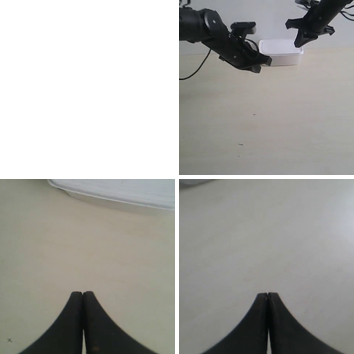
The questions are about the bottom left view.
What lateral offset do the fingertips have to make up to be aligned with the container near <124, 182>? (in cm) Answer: 5.3cm right
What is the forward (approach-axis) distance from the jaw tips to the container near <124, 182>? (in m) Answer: roughly 0.147m
